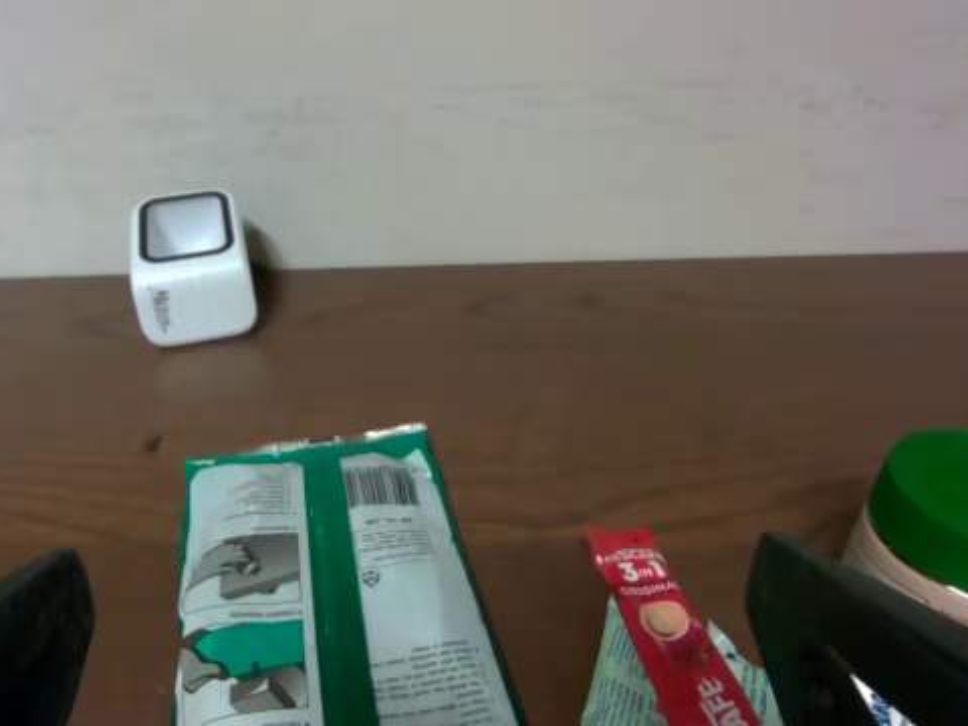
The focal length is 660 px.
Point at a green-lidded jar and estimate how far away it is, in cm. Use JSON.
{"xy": [956, 527], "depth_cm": 20.8}
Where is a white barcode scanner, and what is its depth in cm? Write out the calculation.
Location: (190, 265)
Edge pixels: (132, 277), (247, 258)
Span in the image = √((247 - 132)² + (277 - 258)²) = 117 px
True span ≈ 8.5 cm
Distance from the camera = focal length × true span / span in the image = 660 × 8.5 / 117 = 47.9 cm
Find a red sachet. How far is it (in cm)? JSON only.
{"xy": [696, 684], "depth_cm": 21.9}
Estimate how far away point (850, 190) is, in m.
0.547
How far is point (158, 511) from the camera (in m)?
0.356
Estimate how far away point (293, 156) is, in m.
0.572
